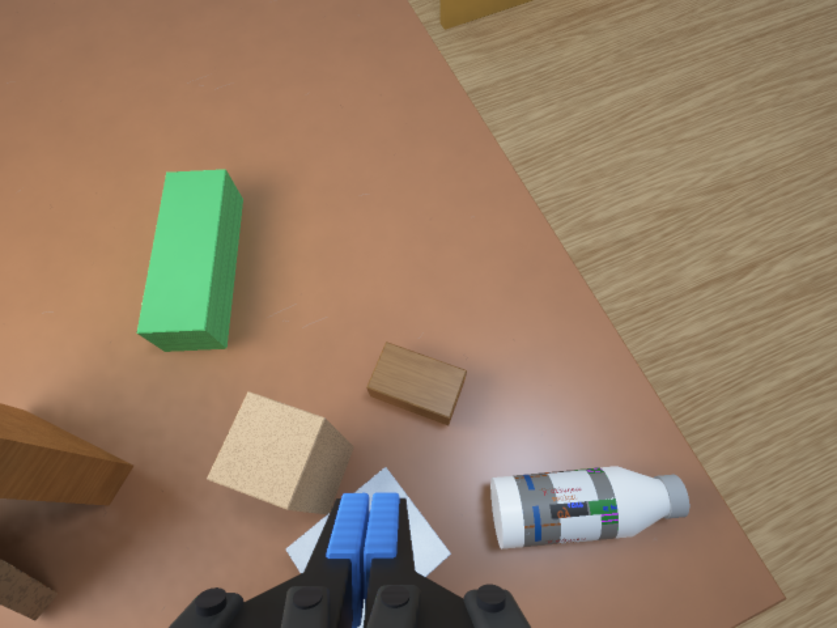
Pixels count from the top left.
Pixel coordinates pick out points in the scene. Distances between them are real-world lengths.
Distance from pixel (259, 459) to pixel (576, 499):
215 millimetres
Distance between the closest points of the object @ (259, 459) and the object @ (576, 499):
112 millimetres
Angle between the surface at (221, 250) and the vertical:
1 deg
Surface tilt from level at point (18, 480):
90 deg
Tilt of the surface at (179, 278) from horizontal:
0 deg
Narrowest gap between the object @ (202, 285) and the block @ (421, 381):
138 millimetres
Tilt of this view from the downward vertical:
23 deg
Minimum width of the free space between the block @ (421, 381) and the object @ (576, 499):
53 millimetres
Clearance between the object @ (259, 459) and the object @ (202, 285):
99 millimetres
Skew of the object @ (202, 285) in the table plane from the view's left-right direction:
88 deg
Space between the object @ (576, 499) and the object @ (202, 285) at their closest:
255 millimetres
